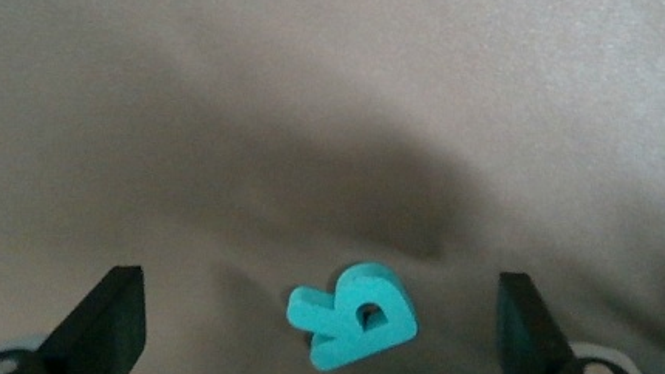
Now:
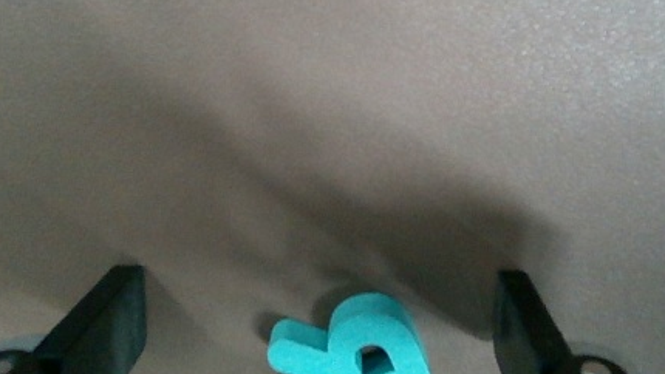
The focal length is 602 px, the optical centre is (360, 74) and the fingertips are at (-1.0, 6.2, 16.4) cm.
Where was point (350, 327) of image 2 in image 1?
[352, 290]
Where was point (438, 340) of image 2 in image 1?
[425, 297]
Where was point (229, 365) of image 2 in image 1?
[255, 322]
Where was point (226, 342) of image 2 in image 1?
[246, 296]
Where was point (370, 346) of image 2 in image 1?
[368, 305]
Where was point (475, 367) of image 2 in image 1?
[456, 319]
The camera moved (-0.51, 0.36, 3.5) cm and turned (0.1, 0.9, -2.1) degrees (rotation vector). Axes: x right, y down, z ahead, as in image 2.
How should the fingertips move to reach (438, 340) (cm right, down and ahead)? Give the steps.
In image 1: (425, 297)
Lens distortion: small
Without the rotation = (425, 297) rotated by (-0.1, -0.9, 2.1) degrees = (407, 300)
Shift in y = 300 − 340 = -40 px
Pixels from centre = 300 − 74 = 226 px
Depth = (focal length × move down − pixels from centre × move ahead) / shift = (602 × 0.36 − 226 × 3.5) / (-40) = (216.72 − 791) / (-40) = -574.28 / (-40) = 14.4 cm
Right of the camera = (x − centre x) × depth / focal length = (438 − 360) × 14.4 / 602 = 1.9 cm
Down from the camera = (y − centre y) × depth / focal length = (340 − 74) × 14.4 / 602 = 6.4 cm
Offset = (right, down, depth) − fingertips = (1.9, 6.4, 14.4) − (-1.0, 6.2, 16.4) = (2.9, 0.2, -2.0) cm
If I closed now, would that point be between the fingertips? maybe
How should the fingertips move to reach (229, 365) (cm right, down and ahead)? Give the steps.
In image 1: (255, 322)
Lens distortion: small
Without the rotation = (255, 322) rotated by (-0.1, -0.9, 2.1) degrees = (236, 320)
Shift in y = 320 − 365 = -45 px
Pixels from centre = 320 − 74 = 246 px
Depth = (focal length × move down − pixels from centre × move ahead) / shift = (602 × 0.36 − 246 × 3.5) / (-45) = (216.72 − 861) / (-45) = -644.28 / (-45) = 14.3 cm
Right of the camera = (x − centre x) × depth / focal length = (229 − 360) × 14.3 / 602 = -3.1 cm
Down from the camera = (y − centre y) × depth / focal length = (365 − 74) × 14.3 / 602 = 6.9 cm
Offset = (right, down, depth) − fingertips = (-3.1, 6.9, 14.3) − (-1.0, 6.2, 16.4) = (-2.1, 0.7, -2.1) cm
If I closed now, would that point be between the fingertips? maybe
